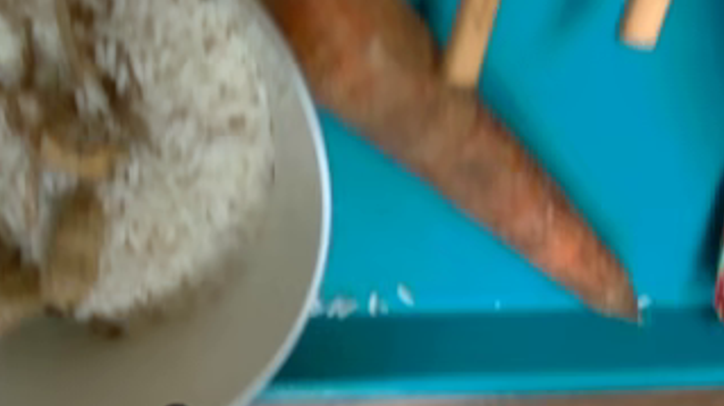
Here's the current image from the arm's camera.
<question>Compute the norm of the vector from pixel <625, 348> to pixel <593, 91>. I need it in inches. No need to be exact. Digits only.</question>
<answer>3</answer>
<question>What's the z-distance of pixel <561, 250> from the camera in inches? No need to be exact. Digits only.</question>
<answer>7</answer>
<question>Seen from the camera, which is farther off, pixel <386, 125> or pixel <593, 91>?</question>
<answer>pixel <593, 91></answer>
